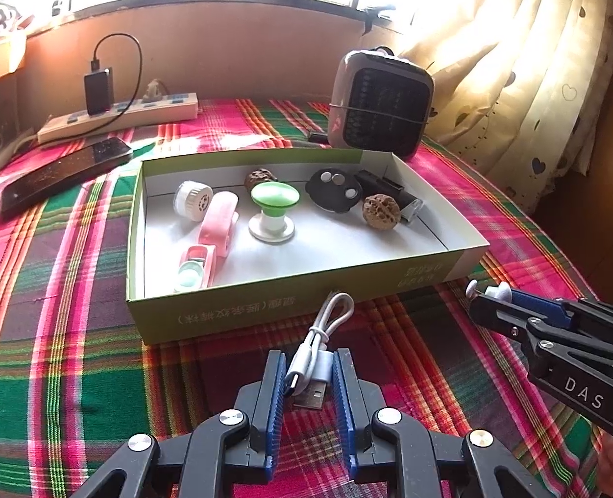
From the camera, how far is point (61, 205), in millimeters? roughly 207 millimeters
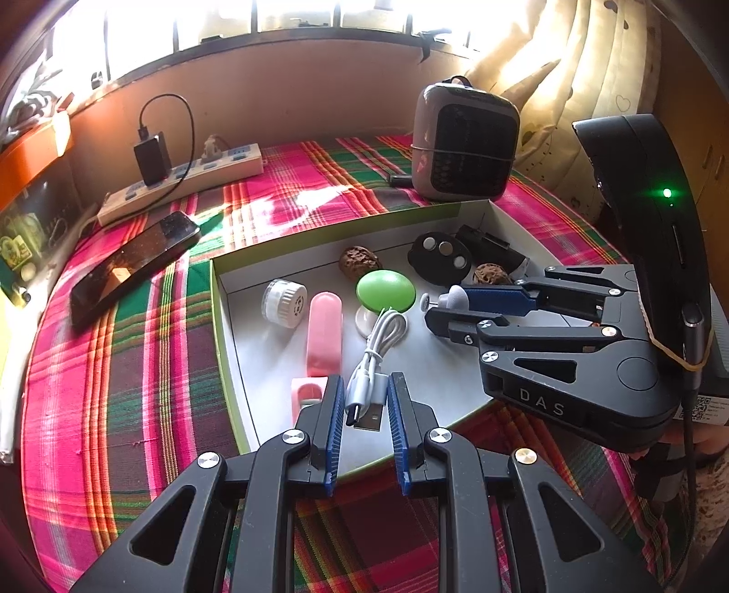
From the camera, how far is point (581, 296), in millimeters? roughly 121 millimeters
